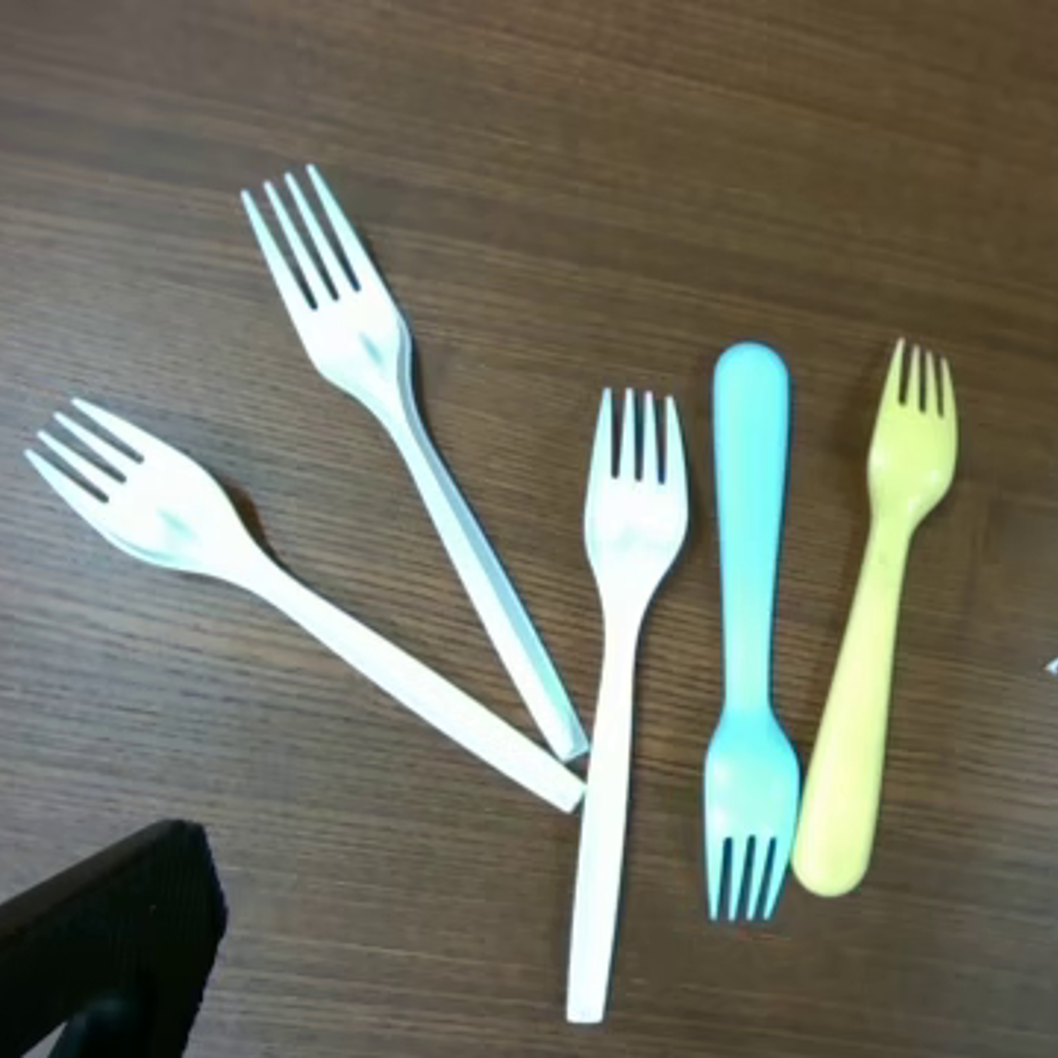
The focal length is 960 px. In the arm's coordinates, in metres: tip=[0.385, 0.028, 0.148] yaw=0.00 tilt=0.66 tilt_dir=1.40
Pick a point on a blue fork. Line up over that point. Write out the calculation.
Blue fork: at (747, 759)
Where the gripper would land: (590, 776)
Offset right in the picture ≈ 0.041 m
Offset up in the picture ≈ 0.005 m
Picture right, in the arm's axes = (cos(yaw), sin(yaw)) = (cos(0.00), sin(0.00)) = (1.000, 0.000)
Picture up, in the arm's axes = (-sin(yaw), cos(yaw)) = (0.000, 1.000)
Move = offset right · picture right + offset up · picture up = 0.041 · (1.000, 0.000) + 0.005 · (0.000, 1.000) = (0.041, 0.005) m
Goal = tip + move = (0.385, 0.028) + (0.041, 0.005) = (0.426, 0.033) m
Length of the move = √(0.041² + 0.005²) = 0.041 m
Lined up before the move (within 0.02 m)? 0.041 ≥ 0.02, so no
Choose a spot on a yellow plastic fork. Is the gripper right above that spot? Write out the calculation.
Yellow plastic fork: at (918, 424)
Where the gripper would land: (590, 776)
Offset right in the picture ≈ 0.091 m
Offset up in the picture ≈ 0.098 m
Picture right, in the arm's axes = (cos(yaw), sin(yaw)) = (cos(0.00), sin(0.00)) = (1.000, 0.000)
Picture up, in the arm's axes = (-sin(yaw), cos(yaw)) = (0.000, 1.000)
Move = offset right · picture right + offset up · picture up = 0.091 · (1.000, 0.000) + 0.098 · (0.000, 1.000) = (0.091, 0.098) m
Goal = tip + move = (0.385, 0.028) + (0.091, 0.098) = (0.476, 0.126) m
Length of the move = √(0.091² + 0.098²) = 0.134 m
Lined up (within 0.02 m)? 0.134 ≥ 0.02, so no
